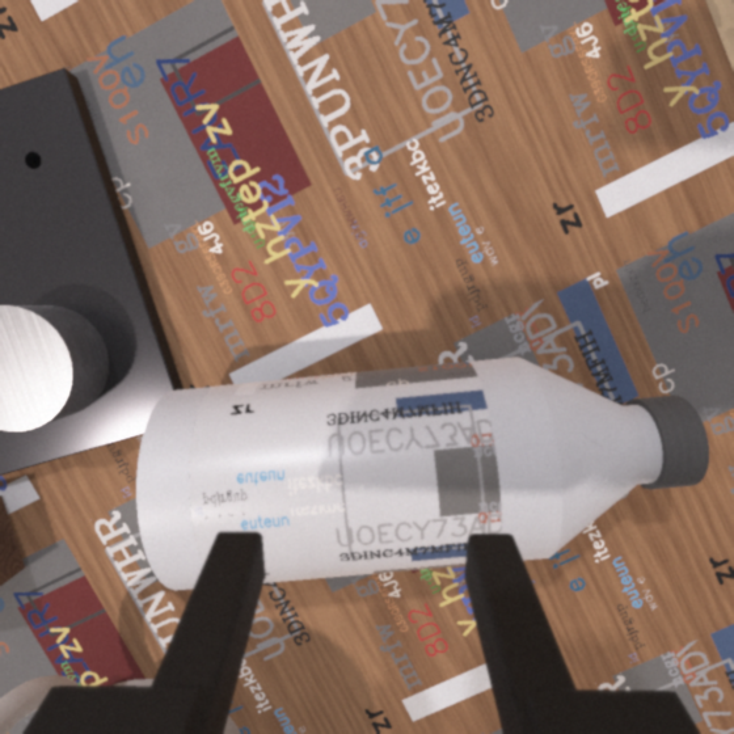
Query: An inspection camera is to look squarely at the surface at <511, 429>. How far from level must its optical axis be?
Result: 61°
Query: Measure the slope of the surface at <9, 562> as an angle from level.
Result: 90°
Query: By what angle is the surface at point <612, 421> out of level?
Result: 50°
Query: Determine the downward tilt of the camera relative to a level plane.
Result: 83°
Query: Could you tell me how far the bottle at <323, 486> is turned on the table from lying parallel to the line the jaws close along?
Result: 6°
